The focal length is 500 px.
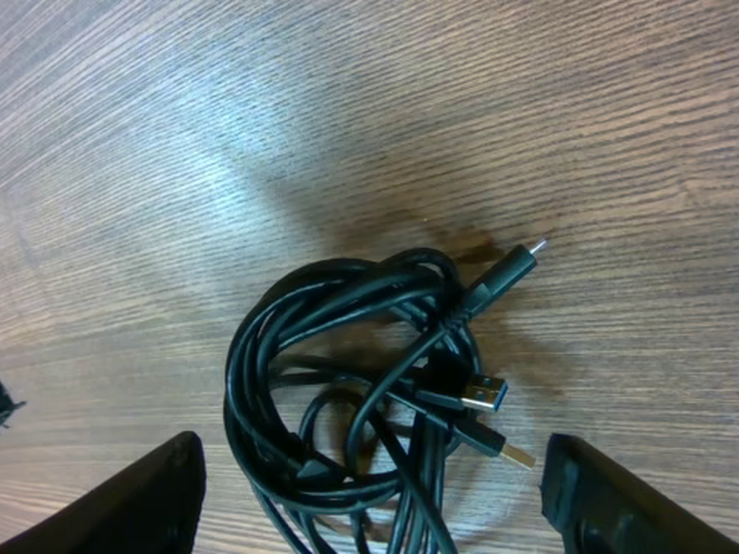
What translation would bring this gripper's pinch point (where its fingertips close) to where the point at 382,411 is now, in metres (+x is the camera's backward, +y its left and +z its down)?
(-0.129, -0.004, 0.026)

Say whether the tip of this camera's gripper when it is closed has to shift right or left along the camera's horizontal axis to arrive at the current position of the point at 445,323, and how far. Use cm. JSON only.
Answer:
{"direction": "right", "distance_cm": 2.4}

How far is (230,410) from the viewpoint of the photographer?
0.641 ft

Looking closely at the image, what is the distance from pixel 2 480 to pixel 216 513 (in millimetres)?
270

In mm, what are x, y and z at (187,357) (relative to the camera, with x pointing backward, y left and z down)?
(-282, 102, 45)

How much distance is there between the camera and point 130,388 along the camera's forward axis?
1.036 feet

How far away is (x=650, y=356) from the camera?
168mm

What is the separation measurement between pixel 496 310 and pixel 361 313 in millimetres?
55

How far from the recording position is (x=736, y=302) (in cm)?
15.2

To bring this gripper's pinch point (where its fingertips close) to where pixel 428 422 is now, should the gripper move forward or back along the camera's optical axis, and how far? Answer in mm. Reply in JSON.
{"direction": "forward", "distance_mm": 85}

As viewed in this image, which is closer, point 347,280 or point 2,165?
point 347,280

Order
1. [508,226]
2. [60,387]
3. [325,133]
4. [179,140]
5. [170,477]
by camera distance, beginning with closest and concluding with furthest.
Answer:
[170,477] < [508,226] < [325,133] < [179,140] < [60,387]

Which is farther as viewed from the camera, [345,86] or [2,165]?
[2,165]

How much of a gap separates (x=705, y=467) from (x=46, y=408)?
0.41 m

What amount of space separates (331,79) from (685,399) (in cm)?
17.3

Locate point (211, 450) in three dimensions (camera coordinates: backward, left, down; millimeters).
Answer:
(-293, 92, 101)

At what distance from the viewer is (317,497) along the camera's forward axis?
19.3 cm

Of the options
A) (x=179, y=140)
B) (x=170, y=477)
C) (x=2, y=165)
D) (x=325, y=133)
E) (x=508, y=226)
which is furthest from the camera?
(x=2, y=165)

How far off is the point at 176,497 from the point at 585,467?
0.07 m

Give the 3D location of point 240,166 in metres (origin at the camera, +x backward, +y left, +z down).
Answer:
(-0.228, 0.058, -0.050)

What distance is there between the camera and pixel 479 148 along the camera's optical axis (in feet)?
0.58

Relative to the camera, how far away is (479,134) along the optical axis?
175mm

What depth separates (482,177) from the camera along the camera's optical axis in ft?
0.58

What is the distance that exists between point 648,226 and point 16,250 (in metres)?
0.37

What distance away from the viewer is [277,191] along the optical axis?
0.22 m

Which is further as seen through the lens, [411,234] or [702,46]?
[411,234]

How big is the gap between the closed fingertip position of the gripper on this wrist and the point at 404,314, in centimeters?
8.6
